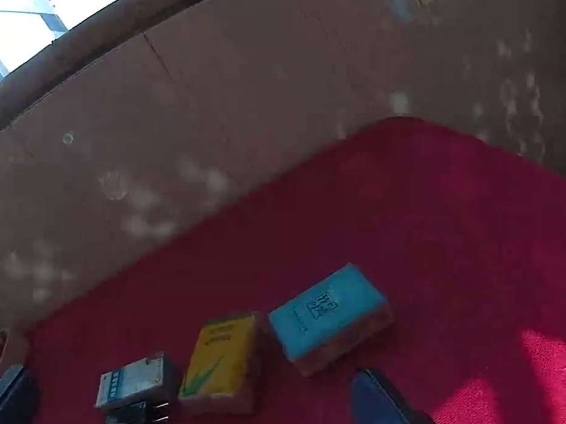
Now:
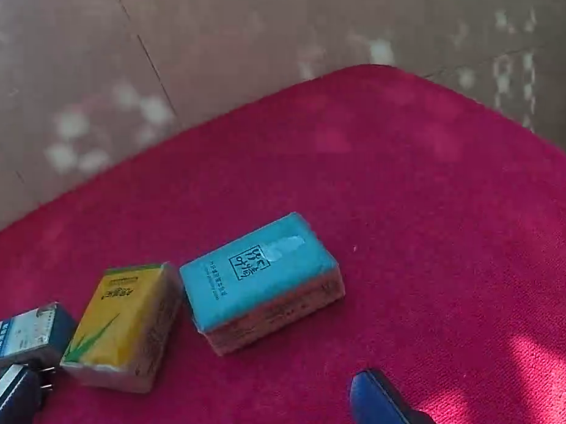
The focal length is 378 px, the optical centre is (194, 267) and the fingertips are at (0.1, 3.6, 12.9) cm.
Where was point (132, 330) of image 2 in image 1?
[237, 366]
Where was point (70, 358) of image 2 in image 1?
[187, 392]
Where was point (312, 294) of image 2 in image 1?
[369, 323]
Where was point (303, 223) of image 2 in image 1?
[357, 271]
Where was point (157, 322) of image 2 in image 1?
[253, 358]
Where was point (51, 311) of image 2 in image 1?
[159, 359]
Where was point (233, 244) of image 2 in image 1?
[307, 292]
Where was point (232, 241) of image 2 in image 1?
[305, 290]
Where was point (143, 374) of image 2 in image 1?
[248, 398]
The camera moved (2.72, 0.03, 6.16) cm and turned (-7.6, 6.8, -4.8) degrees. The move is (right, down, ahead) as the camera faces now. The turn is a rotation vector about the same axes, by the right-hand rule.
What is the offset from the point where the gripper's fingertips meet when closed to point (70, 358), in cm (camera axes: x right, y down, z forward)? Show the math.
Same point in image 1: (187, 392)
Lens distortion: too large to triangulate
Depth ≈ 19.6 cm
Right of the camera ≈ -6.8 cm
Down from the camera ≈ 5.0 cm
Offset = (right, down, depth) - fingertips = (-6.8, 5.0, 19.6) - (0.1, 3.6, 12.9) = (-6.9, 1.4, 6.7) cm
Between the fingers? no
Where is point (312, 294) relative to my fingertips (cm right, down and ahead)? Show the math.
Same point in image 1: (369, 323)
Lens distortion: too large to triangulate
Depth ≈ 17.6 cm
Right of the camera ≈ 5.7 cm
Down from the camera ≈ 1.3 cm
Offset = (right, down, depth) - fingertips = (5.7, 1.3, 17.6) - (0.1, 3.6, 12.9) = (5.6, -2.3, 4.7) cm
Between the fingers? no
